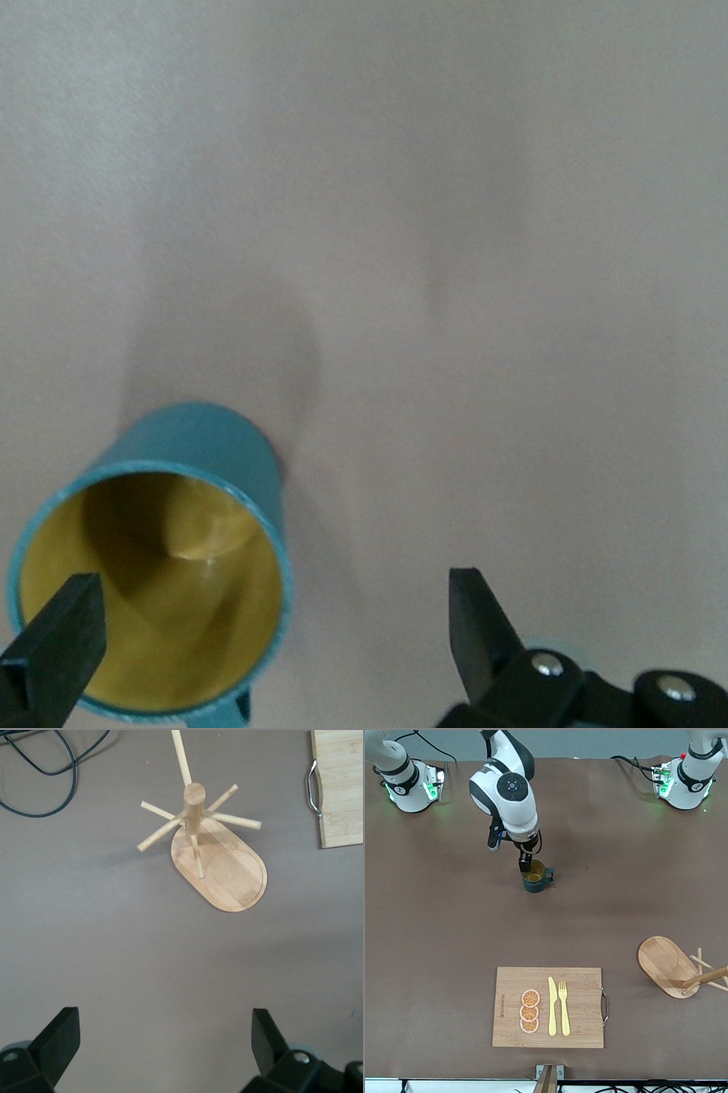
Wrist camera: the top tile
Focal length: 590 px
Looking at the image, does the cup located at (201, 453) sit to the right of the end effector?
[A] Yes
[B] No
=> B
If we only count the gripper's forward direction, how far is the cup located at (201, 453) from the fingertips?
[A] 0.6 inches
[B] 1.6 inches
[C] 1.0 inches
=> C
